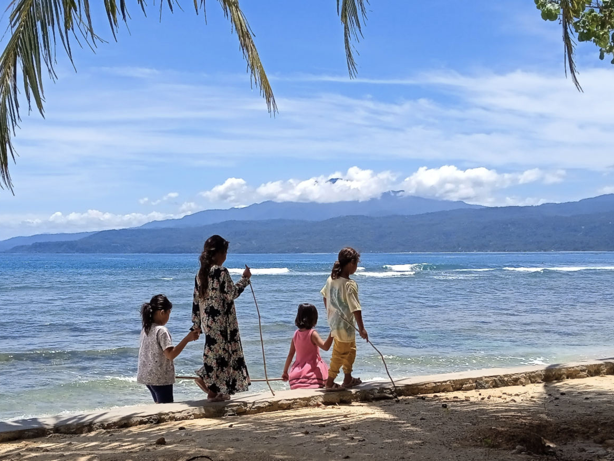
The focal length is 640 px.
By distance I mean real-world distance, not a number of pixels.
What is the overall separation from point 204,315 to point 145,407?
0.77 metres

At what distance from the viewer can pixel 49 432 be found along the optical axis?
4.15 meters

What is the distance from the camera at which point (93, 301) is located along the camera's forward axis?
20.4m

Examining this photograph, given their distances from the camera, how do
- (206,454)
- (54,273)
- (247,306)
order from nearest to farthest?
(206,454) → (247,306) → (54,273)

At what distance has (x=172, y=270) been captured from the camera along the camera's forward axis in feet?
168

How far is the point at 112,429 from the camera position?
425 cm

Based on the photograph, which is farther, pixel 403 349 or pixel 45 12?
pixel 403 349

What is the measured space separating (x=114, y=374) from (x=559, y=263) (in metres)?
58.8

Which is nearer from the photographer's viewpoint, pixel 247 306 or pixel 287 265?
pixel 247 306

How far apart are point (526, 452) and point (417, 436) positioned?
669 mm

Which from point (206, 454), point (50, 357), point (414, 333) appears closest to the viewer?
point (206, 454)

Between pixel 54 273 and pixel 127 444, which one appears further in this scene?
pixel 54 273

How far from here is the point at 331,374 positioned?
5.18 m

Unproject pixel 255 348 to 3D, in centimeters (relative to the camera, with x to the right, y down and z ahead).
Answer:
(-86, 196, 1063)

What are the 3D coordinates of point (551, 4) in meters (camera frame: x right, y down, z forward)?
(1.61, -1.48, 4.24)

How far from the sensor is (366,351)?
32.0ft

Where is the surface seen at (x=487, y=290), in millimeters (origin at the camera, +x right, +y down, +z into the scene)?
(6804, 2284, 24268)

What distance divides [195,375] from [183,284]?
24430mm

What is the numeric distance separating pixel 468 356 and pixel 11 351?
7.45 metres

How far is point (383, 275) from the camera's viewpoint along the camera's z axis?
39.0 meters

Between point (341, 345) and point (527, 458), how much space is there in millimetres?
2082

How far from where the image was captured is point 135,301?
2083 centimetres

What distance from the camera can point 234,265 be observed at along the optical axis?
70.8m
